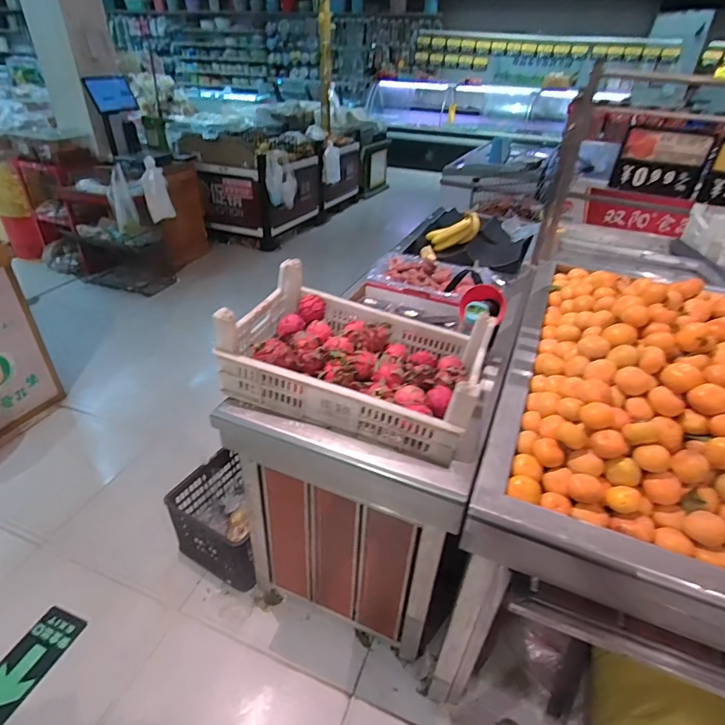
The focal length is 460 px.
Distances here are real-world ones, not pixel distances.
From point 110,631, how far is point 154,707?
257 mm

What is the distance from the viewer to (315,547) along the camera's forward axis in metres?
1.24

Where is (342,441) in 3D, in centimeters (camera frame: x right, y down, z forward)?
(-4.2, 16.7, 95.8)

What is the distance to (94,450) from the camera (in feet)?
6.83

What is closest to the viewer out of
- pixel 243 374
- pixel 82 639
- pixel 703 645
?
pixel 703 645

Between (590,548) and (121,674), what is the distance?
1.29 metres

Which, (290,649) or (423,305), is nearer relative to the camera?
(290,649)

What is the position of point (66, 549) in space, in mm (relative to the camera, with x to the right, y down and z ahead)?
(-1006, 634, 1547)

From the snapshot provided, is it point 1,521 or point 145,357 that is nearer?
point 1,521

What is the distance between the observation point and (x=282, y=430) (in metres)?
0.98

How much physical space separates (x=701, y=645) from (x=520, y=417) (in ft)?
1.50

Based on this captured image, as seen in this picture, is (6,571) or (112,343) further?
(112,343)

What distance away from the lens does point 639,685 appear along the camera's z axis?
1147mm

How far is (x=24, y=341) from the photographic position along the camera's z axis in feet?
6.35

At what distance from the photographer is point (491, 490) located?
805mm

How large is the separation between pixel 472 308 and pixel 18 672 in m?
1.58

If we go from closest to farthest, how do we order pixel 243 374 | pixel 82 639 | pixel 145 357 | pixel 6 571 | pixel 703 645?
pixel 703 645, pixel 243 374, pixel 82 639, pixel 6 571, pixel 145 357

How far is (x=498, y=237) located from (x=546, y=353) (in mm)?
1263

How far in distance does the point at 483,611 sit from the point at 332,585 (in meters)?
0.52

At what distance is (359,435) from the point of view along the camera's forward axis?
100.7 centimetres

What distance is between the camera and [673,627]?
742 millimetres

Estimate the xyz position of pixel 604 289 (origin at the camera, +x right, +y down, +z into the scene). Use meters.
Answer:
(0.610, -0.185, 1.148)

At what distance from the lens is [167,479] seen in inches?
74.11
